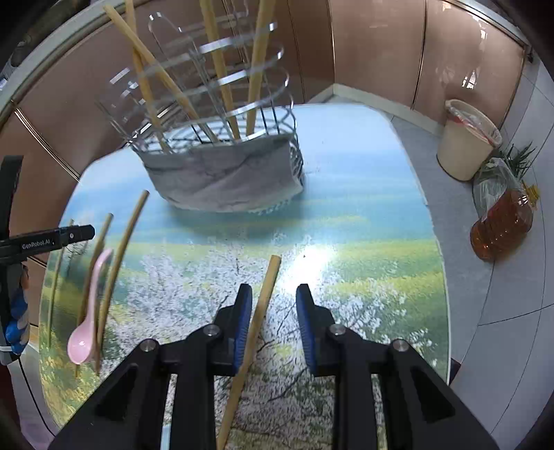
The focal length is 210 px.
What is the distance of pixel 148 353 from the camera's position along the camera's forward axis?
5.5 cm

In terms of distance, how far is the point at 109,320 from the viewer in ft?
0.531

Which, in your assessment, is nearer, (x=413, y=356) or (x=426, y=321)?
(x=413, y=356)

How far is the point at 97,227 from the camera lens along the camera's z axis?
0.740ft

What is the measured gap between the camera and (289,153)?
0.133 m

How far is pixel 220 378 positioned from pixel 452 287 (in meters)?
0.711

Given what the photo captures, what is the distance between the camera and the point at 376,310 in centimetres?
13.1

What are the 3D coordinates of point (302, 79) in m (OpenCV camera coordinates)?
(0.120, -0.658, 0.730)

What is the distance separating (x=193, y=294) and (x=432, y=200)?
2.667 ft

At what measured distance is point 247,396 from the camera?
11.9cm

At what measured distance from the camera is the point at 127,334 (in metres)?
0.153

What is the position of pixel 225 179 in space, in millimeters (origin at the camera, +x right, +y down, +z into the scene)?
(-31, -35, 132)

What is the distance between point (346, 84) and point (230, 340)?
1.227 meters

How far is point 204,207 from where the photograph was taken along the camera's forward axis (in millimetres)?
162

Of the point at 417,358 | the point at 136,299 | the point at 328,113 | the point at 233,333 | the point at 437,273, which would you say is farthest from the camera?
the point at 328,113

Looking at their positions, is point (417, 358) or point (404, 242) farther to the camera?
point (404, 242)

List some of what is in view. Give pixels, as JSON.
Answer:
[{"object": "wire holder", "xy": [207, 104]}]

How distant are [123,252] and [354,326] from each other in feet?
0.784
